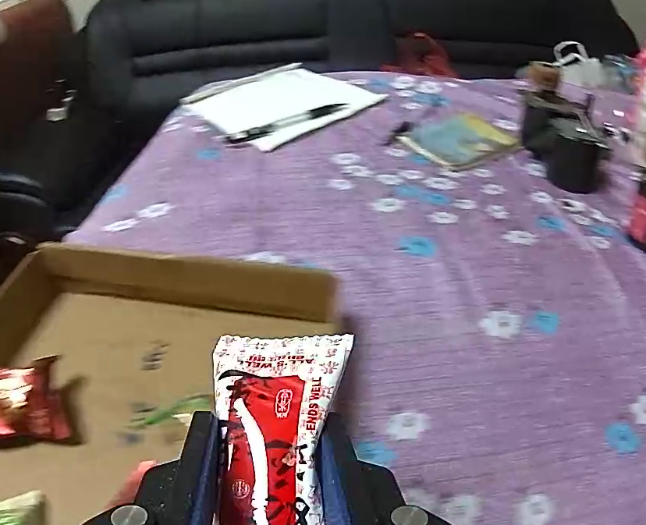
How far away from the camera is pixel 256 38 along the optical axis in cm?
131.4

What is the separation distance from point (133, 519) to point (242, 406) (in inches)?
1.82

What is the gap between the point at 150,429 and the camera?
0.221m

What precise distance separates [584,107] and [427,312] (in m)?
0.321

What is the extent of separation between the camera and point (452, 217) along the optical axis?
1.230ft

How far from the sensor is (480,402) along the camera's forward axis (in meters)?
0.240

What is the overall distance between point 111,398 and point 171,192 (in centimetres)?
22.3

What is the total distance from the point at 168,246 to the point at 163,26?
4.071 ft

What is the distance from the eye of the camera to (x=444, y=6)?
1274mm

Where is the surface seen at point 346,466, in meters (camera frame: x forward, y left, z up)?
(0.093, -0.006, -0.042)

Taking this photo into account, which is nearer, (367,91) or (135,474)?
(135,474)

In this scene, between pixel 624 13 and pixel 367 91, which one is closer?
pixel 367 91

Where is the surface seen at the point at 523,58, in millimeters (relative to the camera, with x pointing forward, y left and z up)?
(1311, -636, 640)

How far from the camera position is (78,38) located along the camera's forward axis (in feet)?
4.389

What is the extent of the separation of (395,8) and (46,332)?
1347 millimetres

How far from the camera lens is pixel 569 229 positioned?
1.162 feet

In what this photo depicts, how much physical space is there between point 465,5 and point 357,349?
4.503 feet

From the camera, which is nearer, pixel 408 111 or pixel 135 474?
pixel 135 474

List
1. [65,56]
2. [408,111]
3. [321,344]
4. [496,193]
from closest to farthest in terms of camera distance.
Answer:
1. [321,344]
2. [496,193]
3. [408,111]
4. [65,56]

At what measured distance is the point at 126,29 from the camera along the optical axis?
1.295 metres

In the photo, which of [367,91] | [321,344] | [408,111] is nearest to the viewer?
[321,344]

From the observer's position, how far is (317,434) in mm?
107

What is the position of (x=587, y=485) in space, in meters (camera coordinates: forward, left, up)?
(0.197, -0.138, -0.108)
